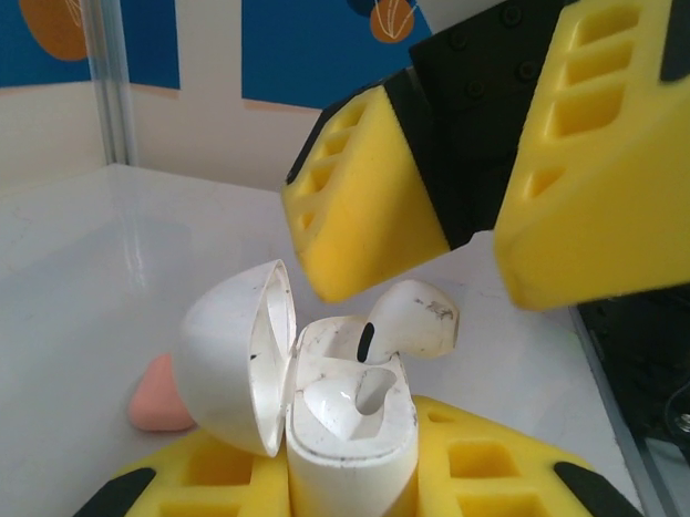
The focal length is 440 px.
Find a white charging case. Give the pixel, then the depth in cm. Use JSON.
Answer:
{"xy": [349, 436], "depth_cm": 6.6}

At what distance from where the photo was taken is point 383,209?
0.393 feet

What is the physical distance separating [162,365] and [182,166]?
56.4cm

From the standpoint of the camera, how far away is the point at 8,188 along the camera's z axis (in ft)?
1.992

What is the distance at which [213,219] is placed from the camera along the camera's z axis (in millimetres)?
569

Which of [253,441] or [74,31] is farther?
[74,31]

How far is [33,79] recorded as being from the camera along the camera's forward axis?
2.012 feet

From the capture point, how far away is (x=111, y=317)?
14.49 inches

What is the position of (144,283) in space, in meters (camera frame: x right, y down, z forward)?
(-0.193, 0.024, 0.419)

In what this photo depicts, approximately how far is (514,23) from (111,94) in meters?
0.787

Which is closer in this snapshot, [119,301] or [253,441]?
[253,441]

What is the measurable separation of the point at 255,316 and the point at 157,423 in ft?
0.781

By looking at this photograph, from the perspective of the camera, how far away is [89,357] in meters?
0.322

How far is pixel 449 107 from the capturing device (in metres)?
0.136

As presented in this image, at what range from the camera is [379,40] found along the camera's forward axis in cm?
61.6

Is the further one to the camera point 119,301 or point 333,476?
point 119,301

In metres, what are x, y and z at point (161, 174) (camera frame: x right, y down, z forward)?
(-0.302, -0.138, 0.714)

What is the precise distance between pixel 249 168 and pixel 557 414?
23.54 inches
